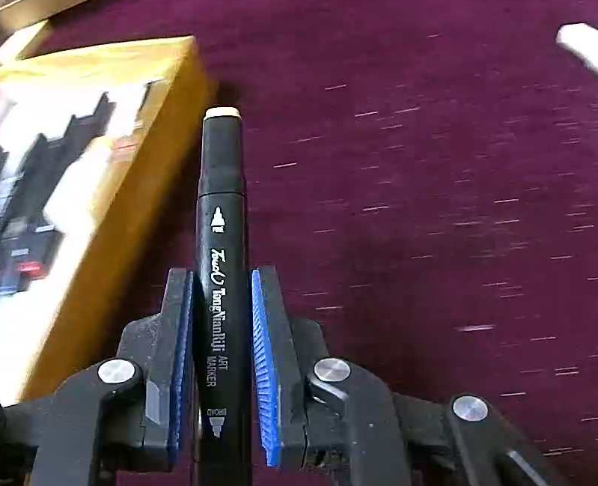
(1) Depth-wise, which is further back, point (284,246) or point (376,345)?
Solution: Point (284,246)
(2) What's the z-distance of point (590,310) from the camera?
Solution: 163 millimetres
(3) Depth estimate for point (521,302), please.
Solution: 175 millimetres
(4) depth of point (415,82)
Solution: 241 millimetres
(5) What's the depth to point (348,315)?
Solution: 193 millimetres
(6) Where along the depth axis is point (138,436), counting from the camera?
Solution: 72 millimetres
(7) How far is it from point (376,345) over to point (348,315)?
Solution: 18 millimetres
(8) Estimate the true distance between point (590,310) and point (521,302).
Solution: 32 millimetres
